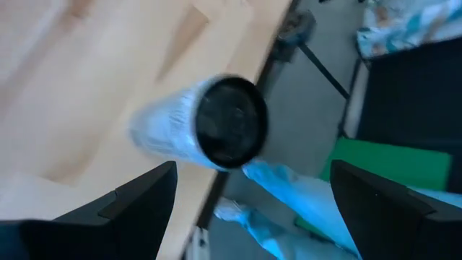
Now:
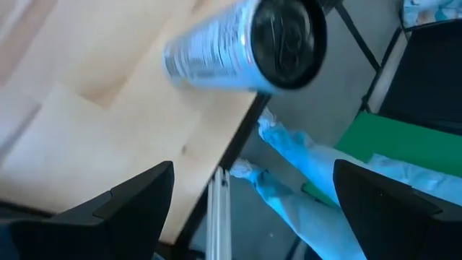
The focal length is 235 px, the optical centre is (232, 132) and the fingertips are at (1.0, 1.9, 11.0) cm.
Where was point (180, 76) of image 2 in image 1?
[145, 148]
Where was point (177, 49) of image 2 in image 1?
[139, 126]
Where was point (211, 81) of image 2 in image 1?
[171, 155]
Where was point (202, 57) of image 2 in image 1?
[160, 139]
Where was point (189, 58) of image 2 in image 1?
[149, 136]
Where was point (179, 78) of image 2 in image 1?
[144, 148]
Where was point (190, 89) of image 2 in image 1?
[156, 157]
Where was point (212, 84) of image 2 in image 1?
[174, 157]
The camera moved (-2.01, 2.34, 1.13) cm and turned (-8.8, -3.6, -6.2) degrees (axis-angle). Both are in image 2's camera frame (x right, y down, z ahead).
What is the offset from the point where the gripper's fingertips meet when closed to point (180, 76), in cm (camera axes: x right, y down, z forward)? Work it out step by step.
Match in image 1: (145, 148)
Lens distortion: small
With the camera's turn undone = (145, 148) rotated by (8.8, 3.6, 6.2) degrees = (162, 103)
Shift in y = 103 − 76 = 27 px
Pixels from centre = 103 − 132 = -29 px
Depth = (focal length × move down − pixels from centre × move ahead) ÷ shift = (235 × 2.34 − (-29) × 1.13) ÷ 27 = (549.9 − (-32.77)) ÷ 27 = 582.67 ÷ 27 = 21.6 cm
Right of the camera = (x − centre x) × depth ÷ focal length = (180 − 232) × 21.6 ÷ 235 = -4.8 cm
Down from the camera = (y − centre y) × depth ÷ focal length = (76 − 132) × 21.6 ÷ 235 = -5.1 cm
From the fingertips = (right, down, depth) − fingertips = (-4.8, -5.1, 21.6) − (1.0, 1.9, 11.0) = (-5.8, -7.0, 10.6) cm
Between the fingers? no
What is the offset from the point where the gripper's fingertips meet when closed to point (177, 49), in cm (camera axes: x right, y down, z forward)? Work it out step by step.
Match in image 1: (139, 126)
Lens distortion: small
With the camera's turn undone = (139, 126) rotated by (8.8, 3.6, 6.2) degrees = (157, 81)
Shift in y = 81 − 49 = 32 px
Pixels from centre = 81 − 132 = -51 px
Depth = (focal length × move down − pixels from centre × move ahead) ÷ shift = (235 × 2.34 − (-51) × 1.13) ÷ 32 = (549.9 − (-57.63)) ÷ 32 = 607.53 ÷ 32 = 19.0 cm
Right of the camera = (x − centre x) × depth ÷ focal length = (177 − 232) × 19.0 ÷ 235 = -4.4 cm
Down from the camera = (y − centre y) × depth ÷ focal length = (49 − 132) × 19.0 ÷ 235 = -6.7 cm
From the fingertips = (right, down, depth) − fingertips = (-4.4, -6.7, 19.0) − (1.0, 1.9, 11.0) = (-5.4, -8.6, 8.0) cm
Between the fingers? no
